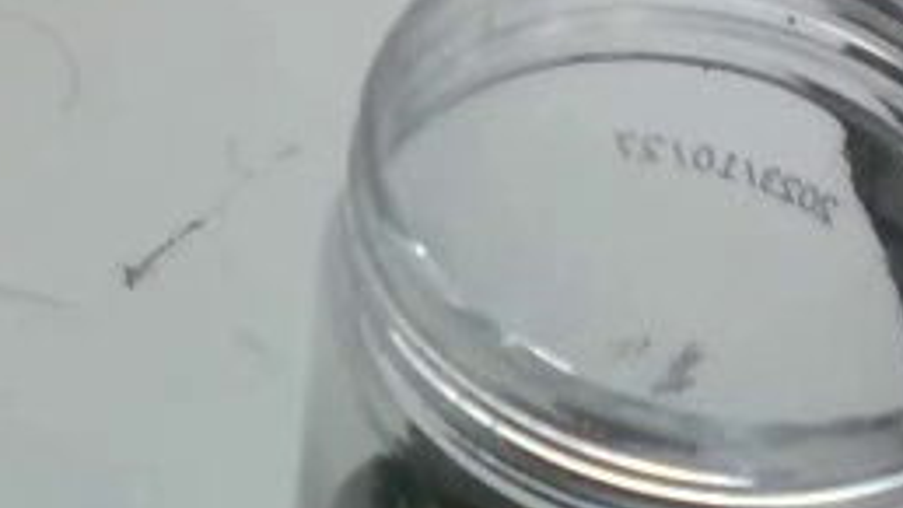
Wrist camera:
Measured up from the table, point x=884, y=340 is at 16 cm.
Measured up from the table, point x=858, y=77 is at 17 cm.
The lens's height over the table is 30 cm.
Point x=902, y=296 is 16 cm above the table.
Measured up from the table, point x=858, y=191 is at 16 cm.
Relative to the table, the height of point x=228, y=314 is 0 cm.
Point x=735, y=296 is 16 cm above the table.
